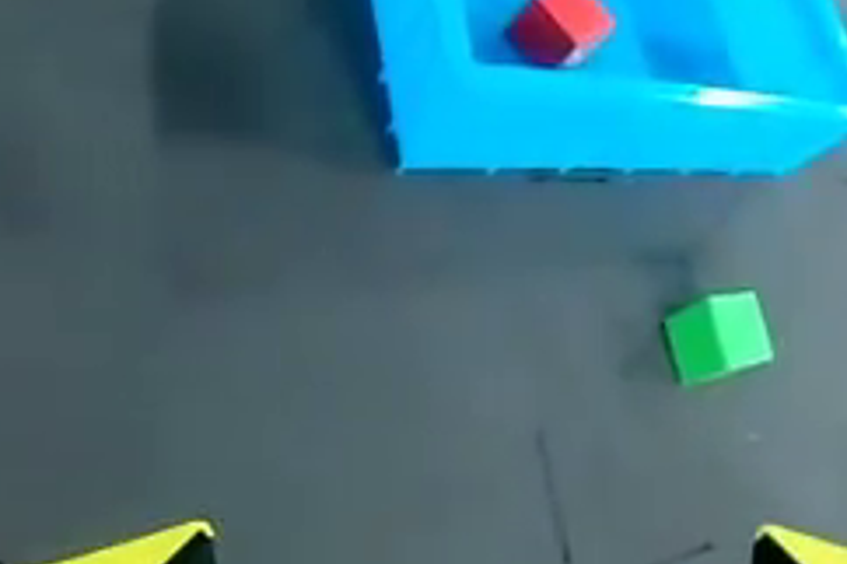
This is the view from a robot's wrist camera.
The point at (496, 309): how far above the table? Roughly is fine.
about 0 cm
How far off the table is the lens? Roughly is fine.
about 23 cm
